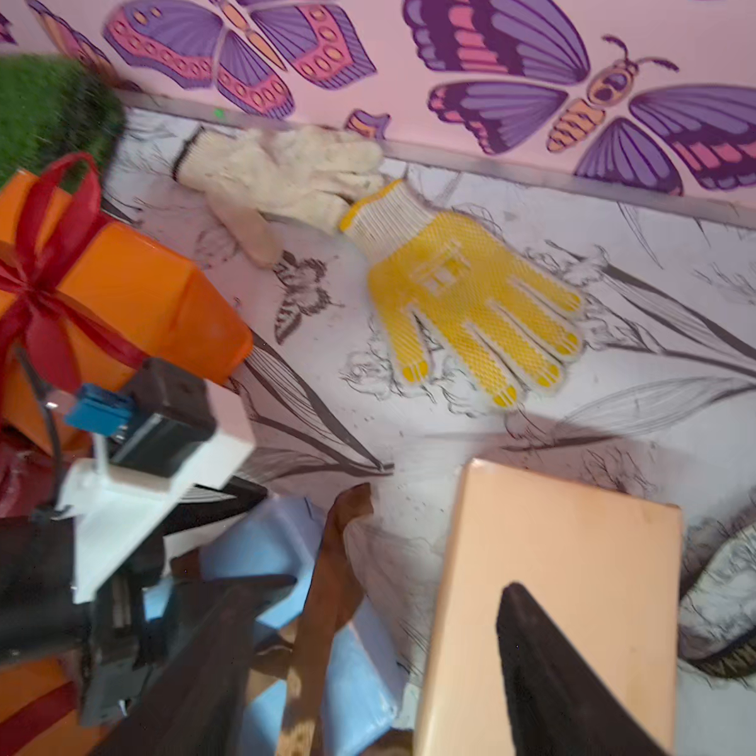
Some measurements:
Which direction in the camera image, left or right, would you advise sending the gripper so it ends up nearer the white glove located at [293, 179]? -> Left.
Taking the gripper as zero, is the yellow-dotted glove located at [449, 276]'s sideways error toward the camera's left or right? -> Right.
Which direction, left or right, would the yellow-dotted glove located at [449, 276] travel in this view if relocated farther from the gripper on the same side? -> Right.
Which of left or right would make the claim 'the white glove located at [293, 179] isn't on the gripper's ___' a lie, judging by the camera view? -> Left.
